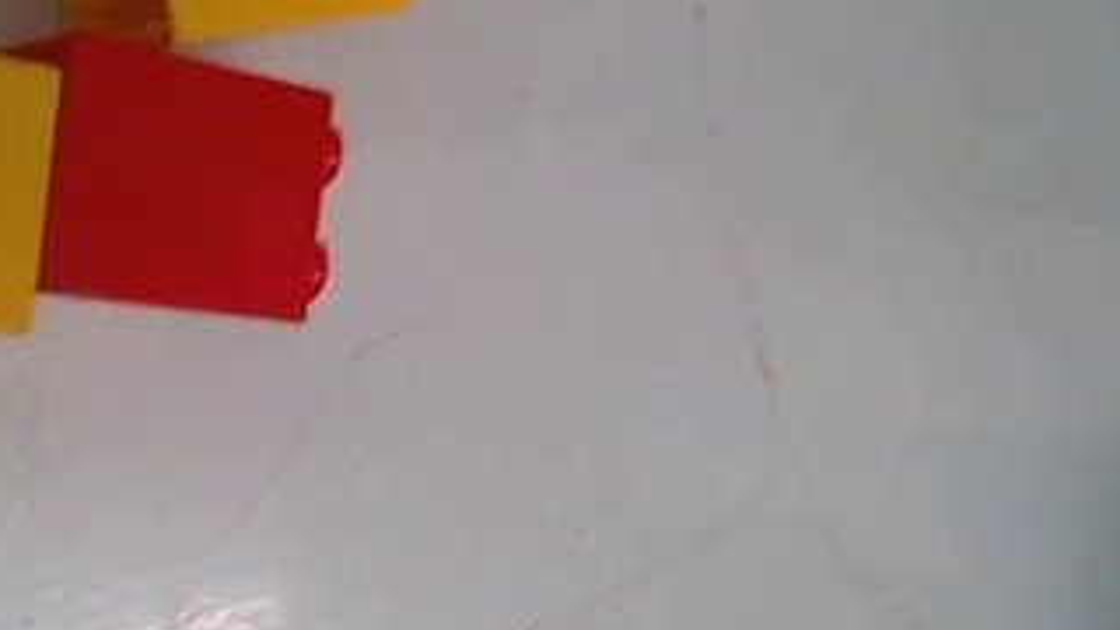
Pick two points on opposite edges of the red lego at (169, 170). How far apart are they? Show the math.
Real size ≈ 3.0 cm
Edges: (154, 301), (182, 58)
Size in pixels = √((182 − 154)² + (301 − 58)²) = 245 px
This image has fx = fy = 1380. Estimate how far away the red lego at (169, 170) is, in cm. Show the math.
Depth = focal length × real size / size in pixels = 1380 × 3.0 / 245 = 16.9 cm
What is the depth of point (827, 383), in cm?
30.2
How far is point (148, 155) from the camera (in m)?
0.17
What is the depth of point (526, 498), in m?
0.25
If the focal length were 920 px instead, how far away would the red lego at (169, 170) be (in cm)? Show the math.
Depth = focal length × real size / size in pixels = 920 × 3.0 / 245 = 11.3 cm
